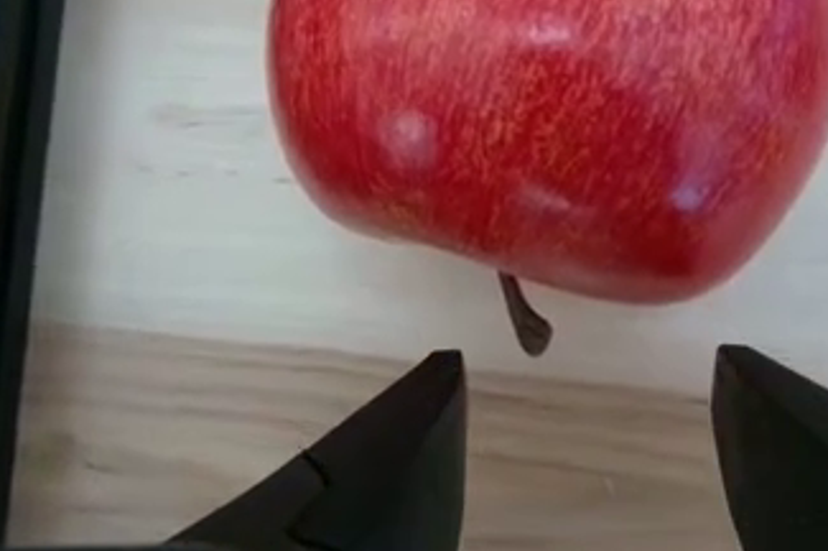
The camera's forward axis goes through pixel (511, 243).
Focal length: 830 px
Provide the 3D position vector of the red apple in the camera's frame, axes x right, y up, z backward, in centimetres. Answer: (0.5, 2.2, -8.8)
